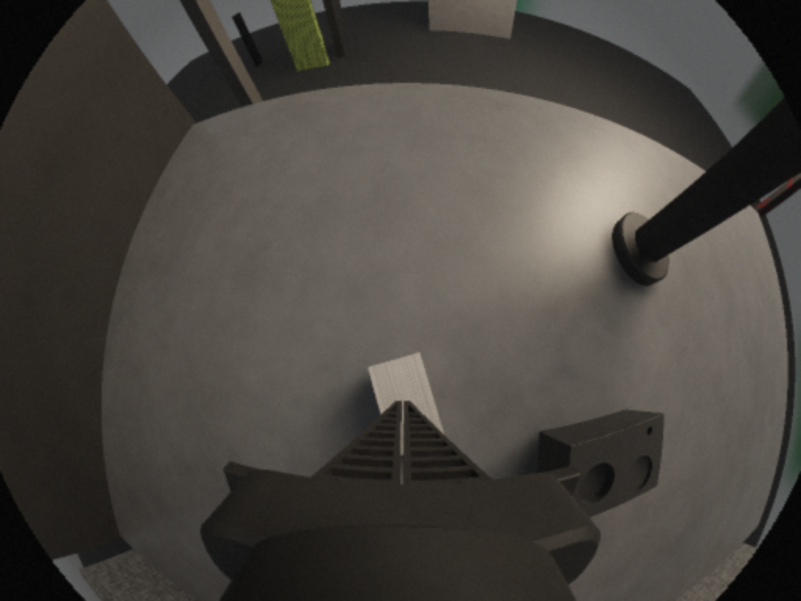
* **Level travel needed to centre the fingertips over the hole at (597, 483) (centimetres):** 16.7 cm
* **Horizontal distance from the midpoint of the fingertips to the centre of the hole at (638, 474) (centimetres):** 21.3 cm
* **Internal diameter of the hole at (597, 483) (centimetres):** 3.6 cm
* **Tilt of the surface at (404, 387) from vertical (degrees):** 90°
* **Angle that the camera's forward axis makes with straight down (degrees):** 16°
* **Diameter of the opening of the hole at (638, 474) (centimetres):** 3.6 cm
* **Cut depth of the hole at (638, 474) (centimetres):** 0.5 cm
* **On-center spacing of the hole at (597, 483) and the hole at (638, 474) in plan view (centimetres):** 4.9 cm
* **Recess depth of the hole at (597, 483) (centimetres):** 1.1 cm
